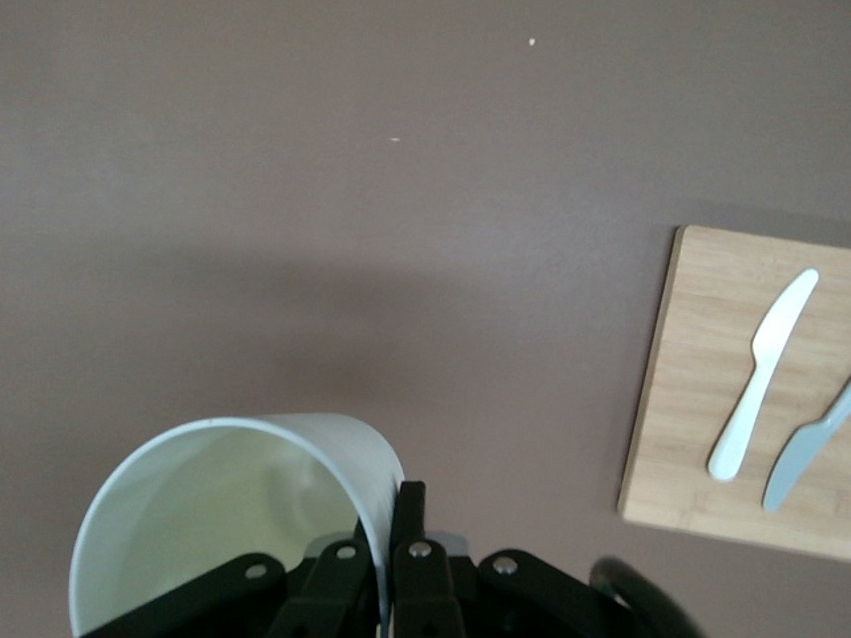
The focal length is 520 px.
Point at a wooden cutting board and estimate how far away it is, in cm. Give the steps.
Pixel: (728, 278)
Opposite edges: (733, 538), (785, 241)
Span in pixels = √((785 − 733)² + (538 − 241)²) = 302 px
Actual span ≈ 23.7 cm
Distance from the camera = focal length × actual span / span in pixels = 520 × 23.7 / 302 = 40.8 cm
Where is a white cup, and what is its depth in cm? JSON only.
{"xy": [214, 491], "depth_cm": 16.9}
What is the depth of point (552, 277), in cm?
40.3
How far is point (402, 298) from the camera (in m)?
0.411
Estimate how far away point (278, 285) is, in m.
0.415
